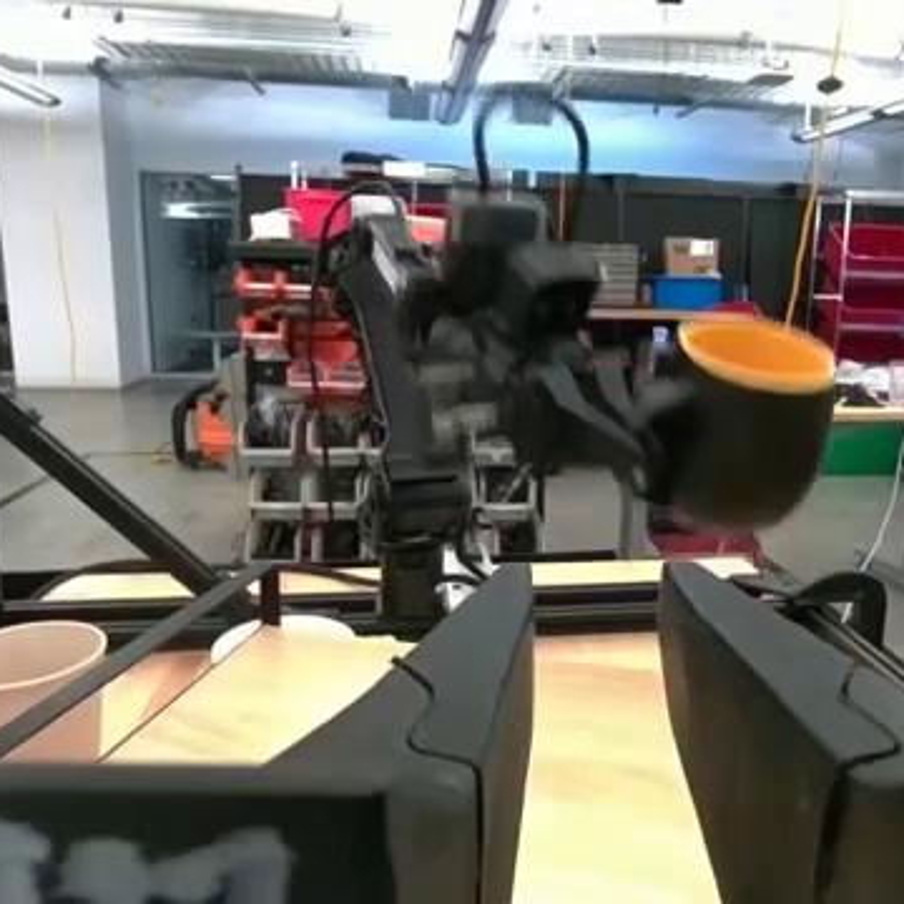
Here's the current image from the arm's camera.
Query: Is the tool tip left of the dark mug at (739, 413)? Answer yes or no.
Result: yes
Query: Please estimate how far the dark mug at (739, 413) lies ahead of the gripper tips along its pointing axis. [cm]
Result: 28.6 cm
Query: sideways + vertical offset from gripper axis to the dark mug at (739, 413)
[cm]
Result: right: 9.9 cm and down: 6.6 cm
